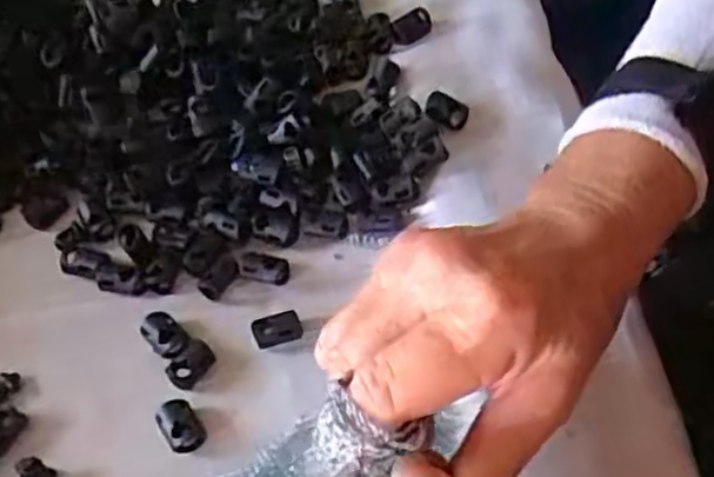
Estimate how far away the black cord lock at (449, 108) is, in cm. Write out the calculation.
Endpoints: (425, 100), (467, 122)
True size ≈ 2.2 cm
Size in pixels = √((467 − 425)² + (122 − 100)²) = 47 px
Focal length ≈ 780 px
Depth = focal length × true size / size in pixels = 780 × 2.2 / 47 = 36.5 cm
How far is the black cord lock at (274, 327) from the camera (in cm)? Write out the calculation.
Endpoints: (253, 337), (302, 323)
True size ≈ 2.2 cm
Size in pixels = √((302 − 253)² + (337 − 323)²) = 51 px
Depth = focal length × true size / size in pixels = 780 × 2.2 / 51 = 33.6 cm
